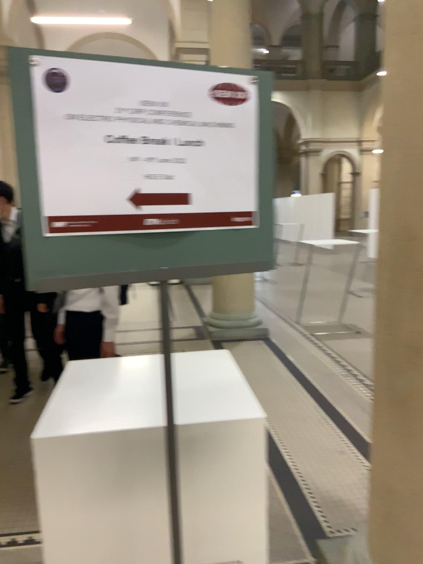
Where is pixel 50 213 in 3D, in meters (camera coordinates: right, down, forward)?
(-0.27, -0.11, 0.81)

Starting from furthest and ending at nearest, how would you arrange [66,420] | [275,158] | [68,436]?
[66,420], [68,436], [275,158]

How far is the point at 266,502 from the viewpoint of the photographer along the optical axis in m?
1.25

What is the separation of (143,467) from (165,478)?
64 millimetres

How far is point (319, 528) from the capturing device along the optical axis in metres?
2.21

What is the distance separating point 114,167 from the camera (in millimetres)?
854

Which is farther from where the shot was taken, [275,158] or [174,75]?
[275,158]

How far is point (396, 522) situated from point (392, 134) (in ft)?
4.07

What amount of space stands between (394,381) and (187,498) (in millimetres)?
727

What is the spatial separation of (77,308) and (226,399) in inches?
66.6

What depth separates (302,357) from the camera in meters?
4.83

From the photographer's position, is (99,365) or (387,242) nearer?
(387,242)

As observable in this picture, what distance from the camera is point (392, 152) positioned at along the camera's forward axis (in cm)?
140

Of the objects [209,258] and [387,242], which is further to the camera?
[387,242]

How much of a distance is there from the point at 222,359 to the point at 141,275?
0.90m

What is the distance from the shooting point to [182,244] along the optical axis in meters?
0.92

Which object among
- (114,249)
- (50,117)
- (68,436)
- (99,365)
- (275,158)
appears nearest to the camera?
(50,117)

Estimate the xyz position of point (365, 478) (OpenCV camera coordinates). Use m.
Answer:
(0.83, 1.09, 2.54)

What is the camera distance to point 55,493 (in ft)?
3.93

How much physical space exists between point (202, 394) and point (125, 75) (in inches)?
36.1

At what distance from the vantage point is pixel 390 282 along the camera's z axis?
147 cm

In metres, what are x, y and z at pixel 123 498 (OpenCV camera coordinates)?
(-0.23, 0.57, 1.22)

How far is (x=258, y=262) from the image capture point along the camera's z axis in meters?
0.97
